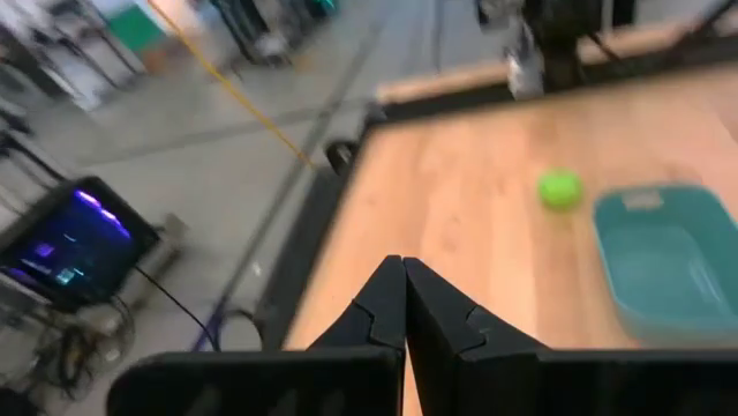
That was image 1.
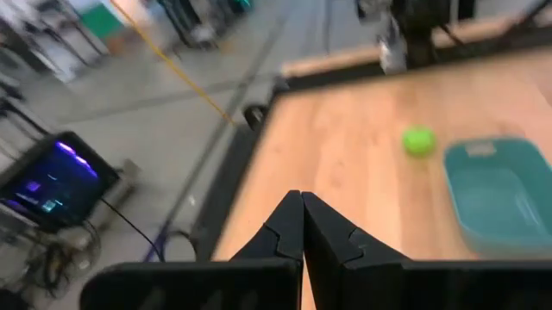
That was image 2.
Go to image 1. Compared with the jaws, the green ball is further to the right in the image.
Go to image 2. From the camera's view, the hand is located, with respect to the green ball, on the left.
